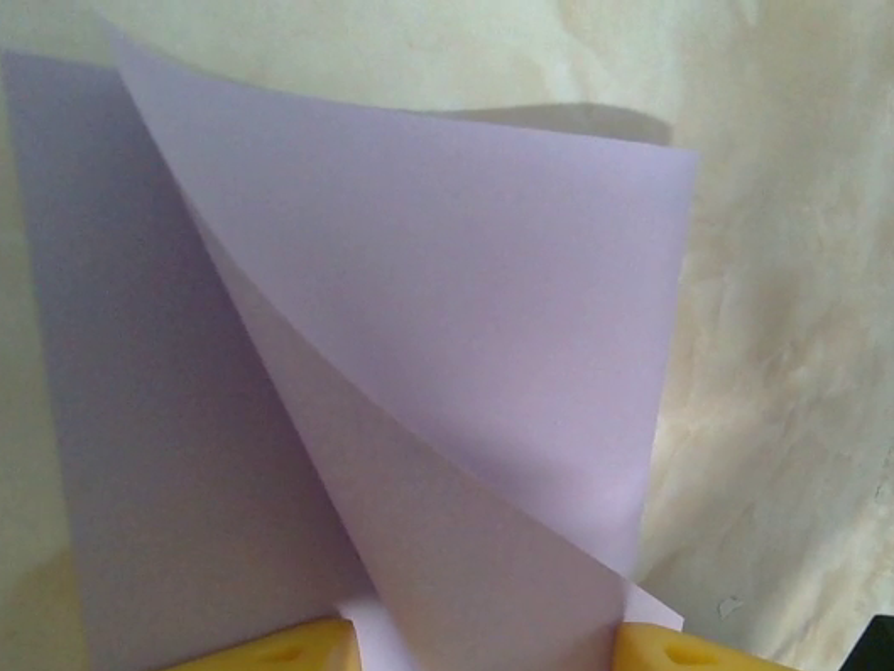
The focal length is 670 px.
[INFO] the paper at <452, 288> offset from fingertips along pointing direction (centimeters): 1.8
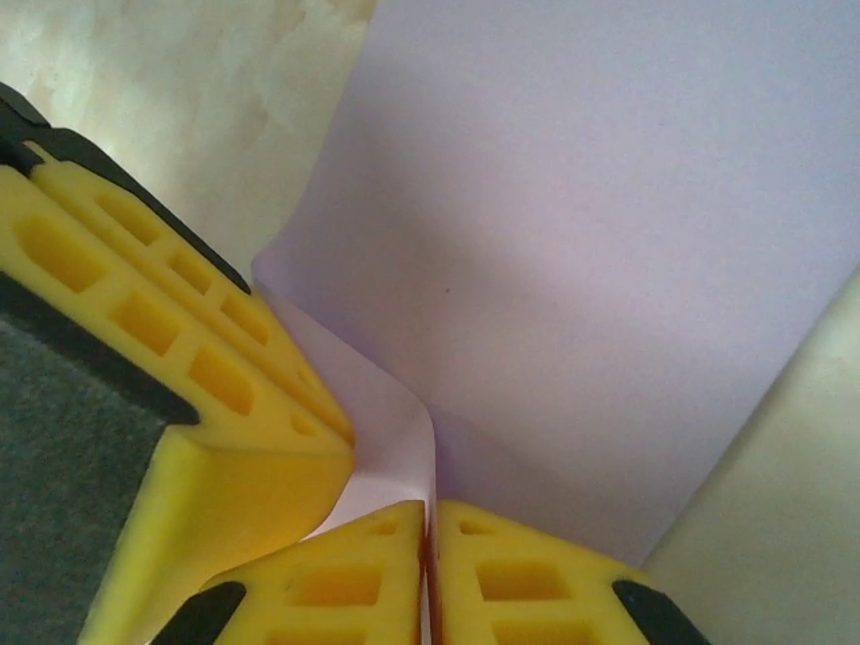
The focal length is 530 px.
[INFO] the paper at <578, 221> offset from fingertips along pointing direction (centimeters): 1.8
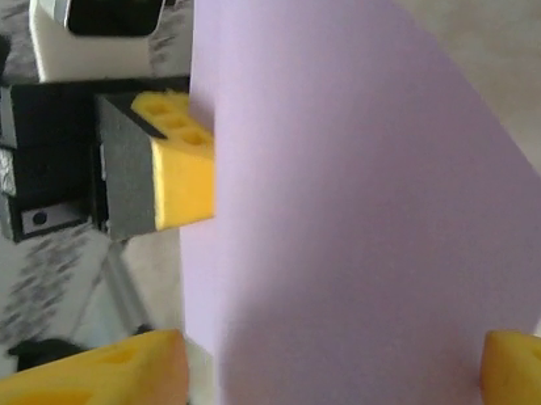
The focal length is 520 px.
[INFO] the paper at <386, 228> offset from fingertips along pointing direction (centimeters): 2.4
